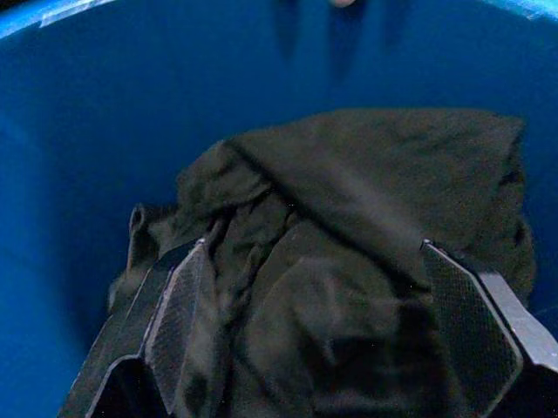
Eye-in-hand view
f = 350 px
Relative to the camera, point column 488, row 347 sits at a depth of 70 millimetres.
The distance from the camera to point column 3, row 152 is 159 millimetres.
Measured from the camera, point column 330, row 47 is 214 millimetres away.
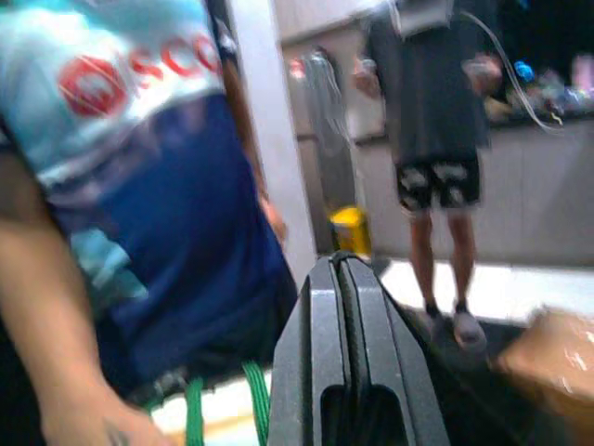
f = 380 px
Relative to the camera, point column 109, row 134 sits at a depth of 392 millimetres.
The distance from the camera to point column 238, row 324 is 487 millimetres.
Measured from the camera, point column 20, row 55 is 347 millimetres away.
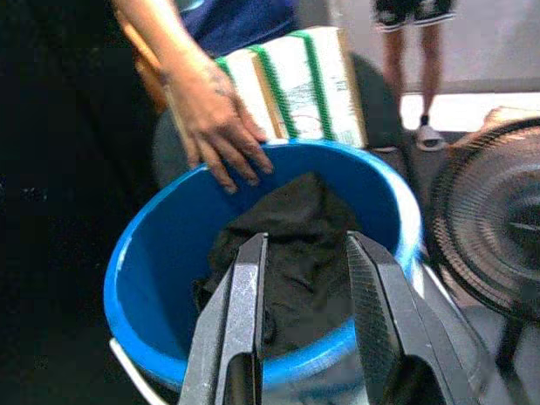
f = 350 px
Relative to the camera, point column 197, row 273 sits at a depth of 457 millimetres.
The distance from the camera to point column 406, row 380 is 70 millimetres.
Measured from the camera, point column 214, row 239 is 471 millimetres away.
